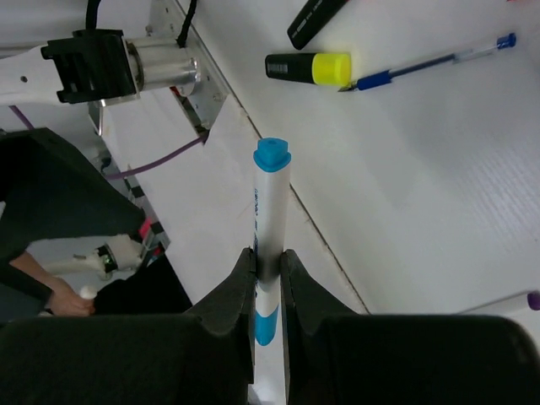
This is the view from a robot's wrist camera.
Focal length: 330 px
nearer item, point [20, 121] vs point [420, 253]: Point [420, 253].
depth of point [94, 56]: 36 centimeters.
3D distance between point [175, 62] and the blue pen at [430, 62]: 33 centimeters.
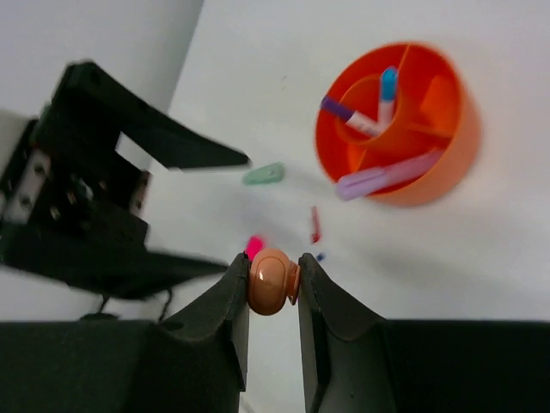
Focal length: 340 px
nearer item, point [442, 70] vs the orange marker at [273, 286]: The orange marker at [273, 286].
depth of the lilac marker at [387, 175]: 31 centimeters.
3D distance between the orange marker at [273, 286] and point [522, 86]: 35 centimeters.
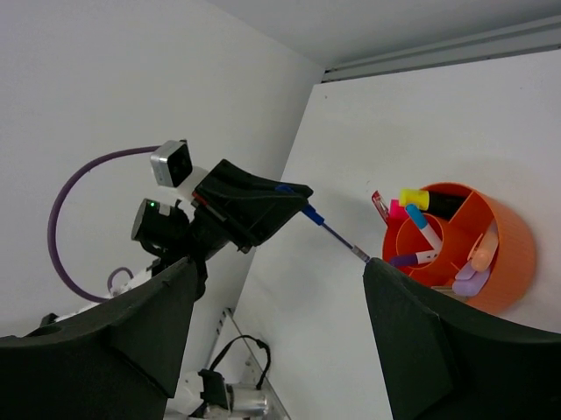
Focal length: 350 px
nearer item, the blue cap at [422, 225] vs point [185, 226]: The blue cap at [422, 225].
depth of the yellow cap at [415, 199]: 41 centimeters.
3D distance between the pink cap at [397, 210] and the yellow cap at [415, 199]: 3 centimeters.
